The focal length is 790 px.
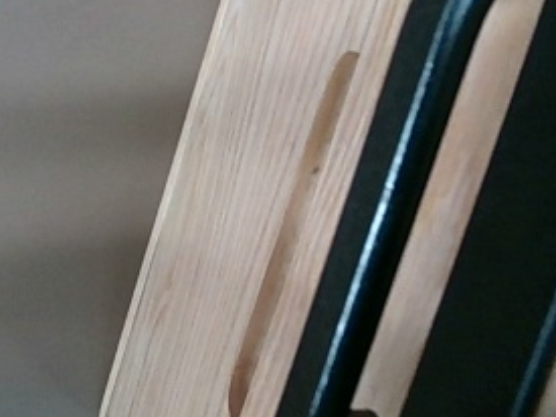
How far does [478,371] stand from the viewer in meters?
0.151

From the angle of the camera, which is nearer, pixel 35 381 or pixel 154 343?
pixel 154 343

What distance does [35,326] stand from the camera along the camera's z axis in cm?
39.3

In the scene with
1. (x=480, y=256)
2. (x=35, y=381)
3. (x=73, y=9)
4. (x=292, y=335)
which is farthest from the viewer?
(x=35, y=381)

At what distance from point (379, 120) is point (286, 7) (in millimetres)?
170

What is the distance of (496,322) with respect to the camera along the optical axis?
14.9 cm

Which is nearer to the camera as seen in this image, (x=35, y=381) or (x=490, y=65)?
(x=490, y=65)

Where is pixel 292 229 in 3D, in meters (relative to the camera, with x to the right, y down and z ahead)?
(0.004, 0.006, 0.244)

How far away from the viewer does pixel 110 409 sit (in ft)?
1.316

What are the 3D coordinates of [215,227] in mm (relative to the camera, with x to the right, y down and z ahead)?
(-25, 7, 312)

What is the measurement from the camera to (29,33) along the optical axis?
1.122 ft

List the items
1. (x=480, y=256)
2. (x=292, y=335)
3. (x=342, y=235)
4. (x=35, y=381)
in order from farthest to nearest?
(x=35, y=381) > (x=292, y=335) > (x=480, y=256) > (x=342, y=235)

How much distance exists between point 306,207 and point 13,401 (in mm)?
244

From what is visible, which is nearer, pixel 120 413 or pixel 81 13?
pixel 81 13

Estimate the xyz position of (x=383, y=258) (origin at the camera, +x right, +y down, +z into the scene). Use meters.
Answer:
(0.016, 0.007, 0.127)

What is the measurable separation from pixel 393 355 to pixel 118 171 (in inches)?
9.11

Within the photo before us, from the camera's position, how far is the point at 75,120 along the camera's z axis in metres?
0.363

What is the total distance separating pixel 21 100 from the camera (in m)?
0.351

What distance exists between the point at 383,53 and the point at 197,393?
0.148 m

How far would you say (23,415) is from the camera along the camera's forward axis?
0.409 metres

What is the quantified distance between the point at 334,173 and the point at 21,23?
19.0 cm

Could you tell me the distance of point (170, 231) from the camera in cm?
36.7

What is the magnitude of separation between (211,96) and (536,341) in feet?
0.769
